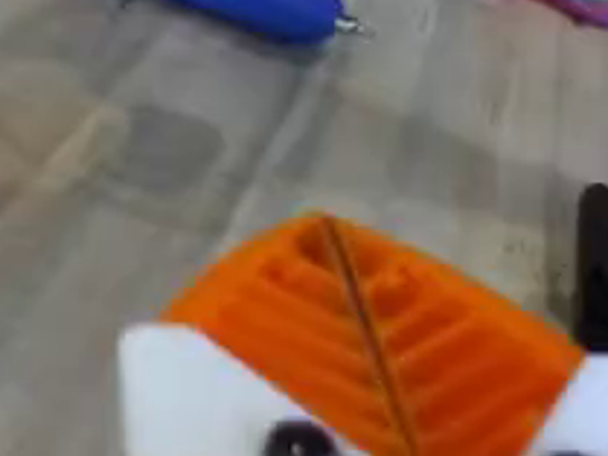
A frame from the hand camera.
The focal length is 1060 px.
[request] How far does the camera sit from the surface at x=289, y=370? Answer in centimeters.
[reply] 12.9cm
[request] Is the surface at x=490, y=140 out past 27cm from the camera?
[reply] yes
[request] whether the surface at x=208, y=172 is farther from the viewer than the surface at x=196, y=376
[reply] yes
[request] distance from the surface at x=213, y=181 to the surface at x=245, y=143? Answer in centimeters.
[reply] 4.6cm
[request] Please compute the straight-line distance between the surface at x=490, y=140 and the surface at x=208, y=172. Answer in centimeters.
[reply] 18.2cm
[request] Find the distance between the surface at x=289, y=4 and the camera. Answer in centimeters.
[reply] 62.6cm
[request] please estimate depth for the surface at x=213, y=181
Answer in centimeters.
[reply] 51.1cm
